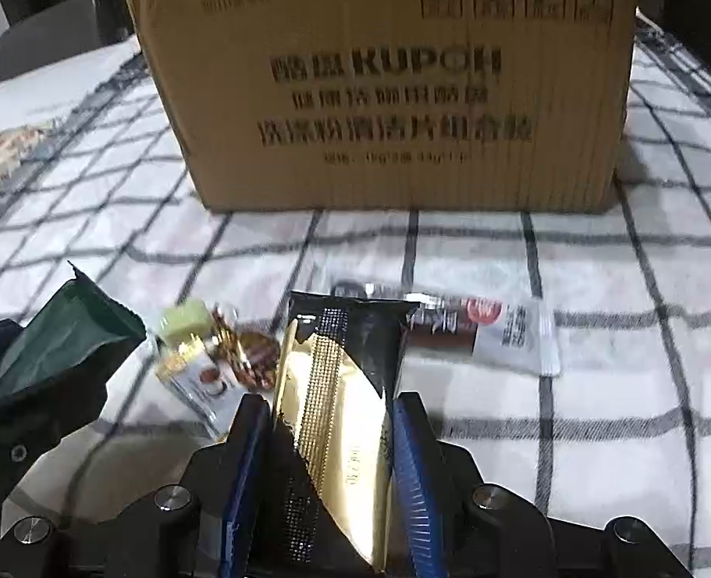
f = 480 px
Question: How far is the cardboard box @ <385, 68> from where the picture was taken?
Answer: About 7.6 inches.

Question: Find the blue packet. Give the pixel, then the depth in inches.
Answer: Not visible.

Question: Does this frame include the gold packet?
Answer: Yes.

